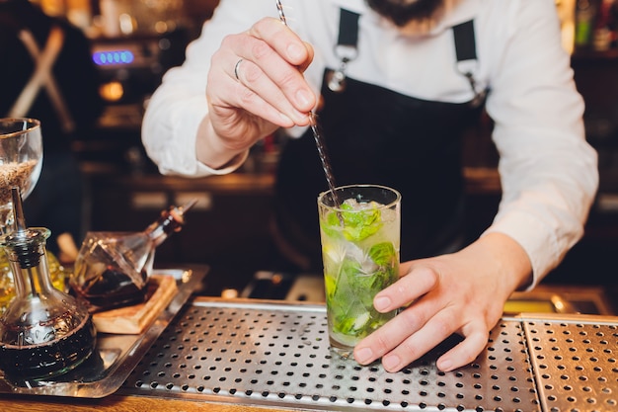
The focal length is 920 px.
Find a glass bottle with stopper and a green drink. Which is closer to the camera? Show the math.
Glass bottle with stopper: at (121, 262), depth ≈ 81.6 cm
Green drink: at (357, 258), depth ≈ 73.9 cm
Depths: 73.9 < 81.6
Answer: green drink
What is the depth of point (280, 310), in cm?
85.9
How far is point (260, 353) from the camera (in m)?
0.78
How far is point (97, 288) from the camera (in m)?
0.81
